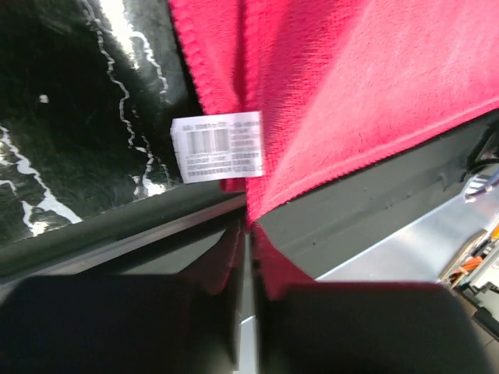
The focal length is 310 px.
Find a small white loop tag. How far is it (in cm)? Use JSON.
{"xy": [217, 147], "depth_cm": 12.1}
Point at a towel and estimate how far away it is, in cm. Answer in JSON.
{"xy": [354, 81], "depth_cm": 15.0}
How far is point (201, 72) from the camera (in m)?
0.11
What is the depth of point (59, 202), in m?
0.11
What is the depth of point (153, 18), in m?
0.10
